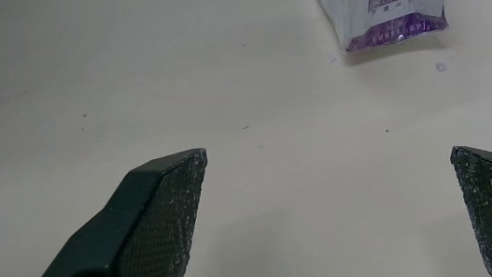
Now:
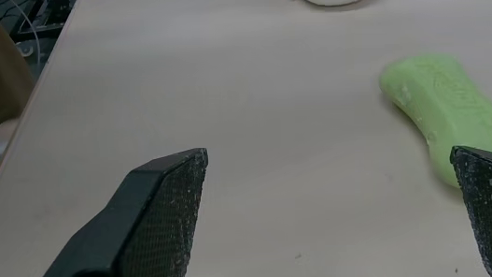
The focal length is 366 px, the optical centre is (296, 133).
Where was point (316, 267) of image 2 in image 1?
[275, 145]
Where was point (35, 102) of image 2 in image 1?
out of view
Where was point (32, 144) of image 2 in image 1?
out of view
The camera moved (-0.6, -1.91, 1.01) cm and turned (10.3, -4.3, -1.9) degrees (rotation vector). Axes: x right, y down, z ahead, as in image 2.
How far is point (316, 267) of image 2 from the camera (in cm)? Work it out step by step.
In image 1: (275, 145)
Lens distortion: small
Corrected for the turn = (275, 145) rotated by (-10.3, 4.3, 1.9) degrees = (301, 212)
Parallax in y = 212 - 267 = -55 px
Pixels from centre = 212 - 133 = 79 px
Depth = (focal length · move down - pixels from centre · move ahead) / parallax = (366 · (-1.91) - 79 · 1.01) / (-55) = (-699.06 - 79.79) / (-55) = -778.85 / (-55) = 14.2 cm
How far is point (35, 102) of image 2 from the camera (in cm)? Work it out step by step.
In image 1: out of view, so can't triangulate
Depth by eye ≈ 22.8 cm
